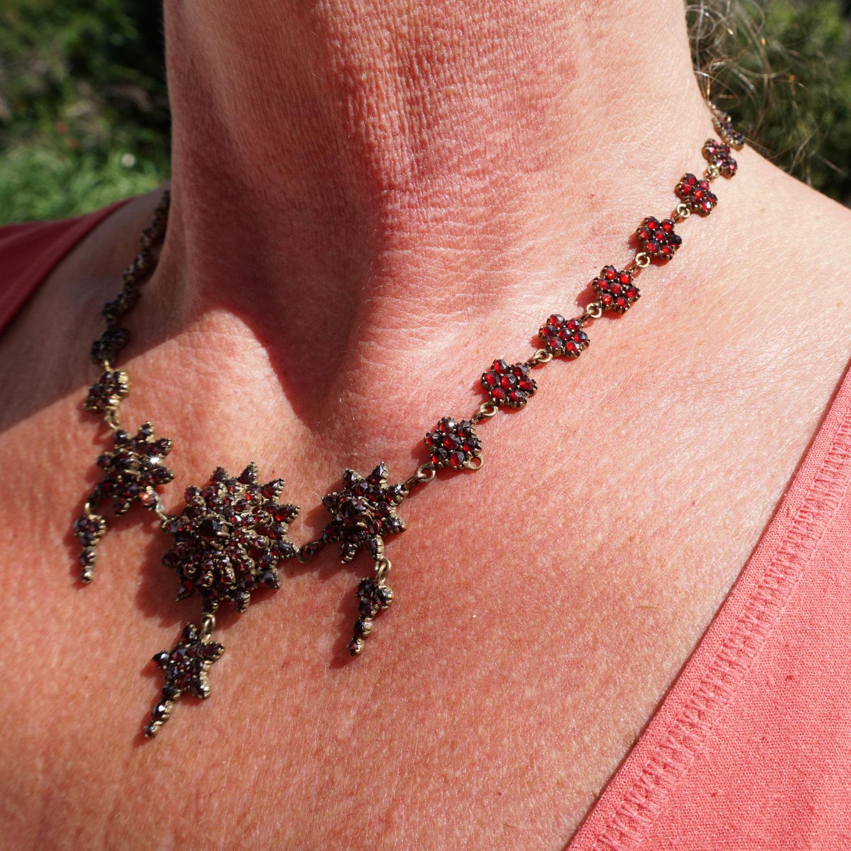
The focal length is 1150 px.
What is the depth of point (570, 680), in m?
0.198
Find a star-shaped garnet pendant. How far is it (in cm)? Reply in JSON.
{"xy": [231, 539], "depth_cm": 22.9}
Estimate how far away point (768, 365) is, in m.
0.215
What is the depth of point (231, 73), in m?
0.233
